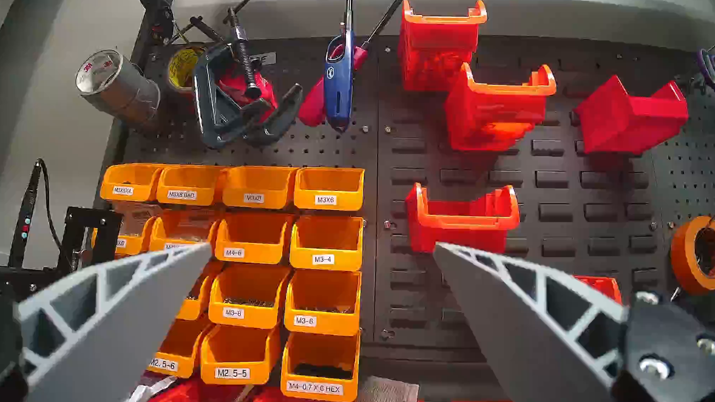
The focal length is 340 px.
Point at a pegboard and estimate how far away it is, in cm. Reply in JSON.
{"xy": [598, 216], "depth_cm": 46.8}
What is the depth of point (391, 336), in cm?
46.0
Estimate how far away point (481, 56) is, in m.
0.570
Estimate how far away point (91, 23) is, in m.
0.882
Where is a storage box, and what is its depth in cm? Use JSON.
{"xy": [323, 240], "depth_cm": 46.7}
